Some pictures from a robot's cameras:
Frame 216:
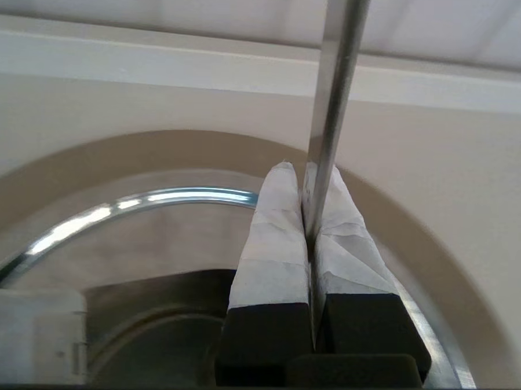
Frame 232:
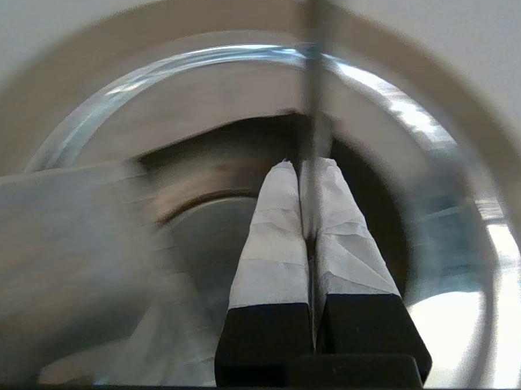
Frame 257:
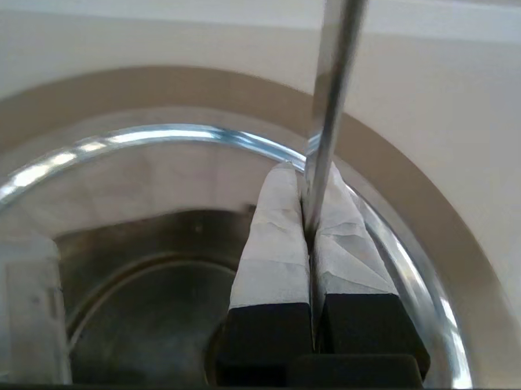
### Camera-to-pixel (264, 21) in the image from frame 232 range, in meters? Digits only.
0.216

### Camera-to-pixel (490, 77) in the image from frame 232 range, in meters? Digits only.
0.236

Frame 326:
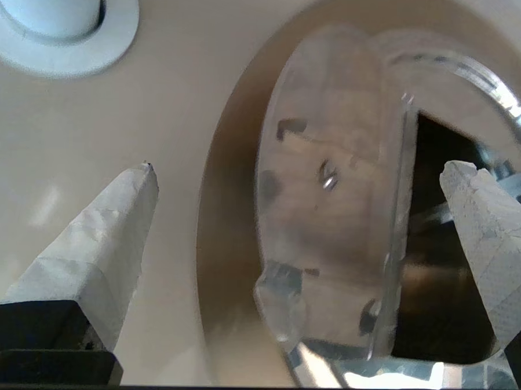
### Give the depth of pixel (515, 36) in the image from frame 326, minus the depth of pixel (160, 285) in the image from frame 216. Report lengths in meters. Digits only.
0.091

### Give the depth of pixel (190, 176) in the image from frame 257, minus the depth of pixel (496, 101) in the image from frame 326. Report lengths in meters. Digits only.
-0.063

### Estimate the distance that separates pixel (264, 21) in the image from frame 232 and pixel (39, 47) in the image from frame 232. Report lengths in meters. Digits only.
0.121

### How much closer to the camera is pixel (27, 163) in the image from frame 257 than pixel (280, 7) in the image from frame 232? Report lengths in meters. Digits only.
0.047

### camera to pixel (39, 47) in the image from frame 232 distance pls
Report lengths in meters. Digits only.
0.198

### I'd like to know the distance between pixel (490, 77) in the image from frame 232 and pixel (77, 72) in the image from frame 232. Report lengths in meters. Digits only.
0.246

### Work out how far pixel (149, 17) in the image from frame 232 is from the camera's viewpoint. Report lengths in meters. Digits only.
0.210

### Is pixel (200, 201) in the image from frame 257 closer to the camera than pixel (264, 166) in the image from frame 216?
yes

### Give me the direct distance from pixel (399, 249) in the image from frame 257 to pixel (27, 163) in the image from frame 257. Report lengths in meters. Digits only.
0.186

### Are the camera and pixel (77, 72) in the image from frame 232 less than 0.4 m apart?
yes

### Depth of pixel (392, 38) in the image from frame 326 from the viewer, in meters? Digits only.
0.217

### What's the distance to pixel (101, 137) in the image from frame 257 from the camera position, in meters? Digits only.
0.187

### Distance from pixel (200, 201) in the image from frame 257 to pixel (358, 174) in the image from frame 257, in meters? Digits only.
0.088

